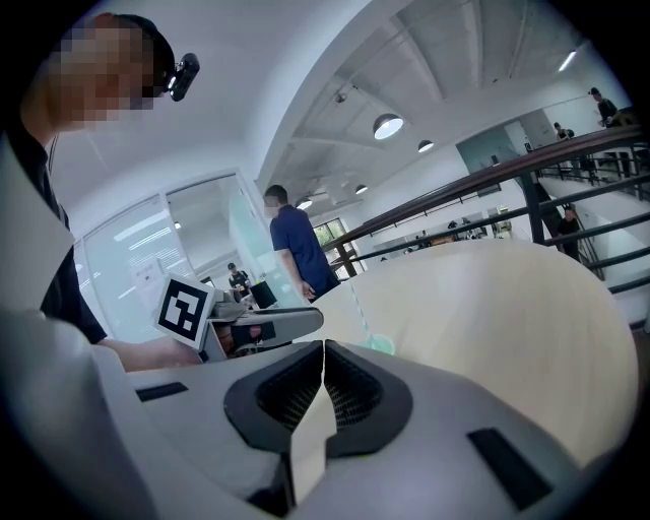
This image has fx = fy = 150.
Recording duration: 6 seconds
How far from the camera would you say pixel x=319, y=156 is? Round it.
399 cm.
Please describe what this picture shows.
A wide-angle view shows a grey gripper in front of a pale, rounded tabletop, with a person wearing a cap and headlamp at the left, another person in a dark blue shirt standing behind, and a dark railing at the right.
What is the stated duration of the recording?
The stated duration of the recording is 6 seconds.
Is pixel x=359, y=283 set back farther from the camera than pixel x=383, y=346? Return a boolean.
True
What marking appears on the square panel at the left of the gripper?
It bears a black-and-white, blocky square marker pattern.
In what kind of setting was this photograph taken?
An indoor space with a railing
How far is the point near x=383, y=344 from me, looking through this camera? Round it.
23 cm.
